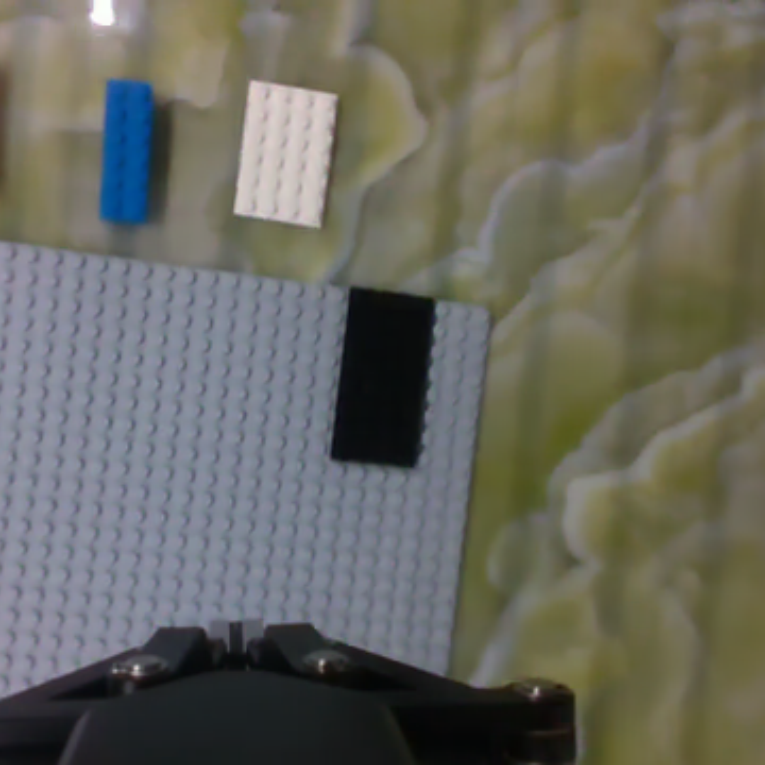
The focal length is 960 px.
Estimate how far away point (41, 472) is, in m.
0.341
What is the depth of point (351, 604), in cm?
35.7
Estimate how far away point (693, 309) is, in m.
0.374
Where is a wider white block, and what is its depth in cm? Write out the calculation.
Location: (292, 113)
Edges: (277, 220), (295, 87)
Apparent size = √((295 − 277)² + (220 − 87)²) = 134 px
True size ≈ 4.8 cm
Depth = focal length × true size / apparent size = 960 × 4.8 / 134 = 34.4 cm
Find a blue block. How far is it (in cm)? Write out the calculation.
Location: (126, 179)
Edges: (123, 222), (131, 82)
Apparent size = √((131 − 123)² + (222 − 82)²) = 140 px
True size ≈ 4.8 cm
Depth = focal length × true size / apparent size = 960 × 4.8 / 140 = 32.9 cm
